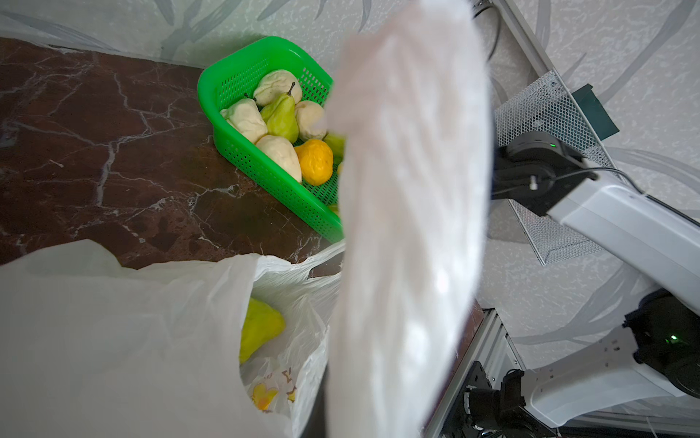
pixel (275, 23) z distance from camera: 18 inches
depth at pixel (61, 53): 12 inches
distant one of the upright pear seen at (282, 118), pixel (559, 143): the upright pear seen at (282, 118)
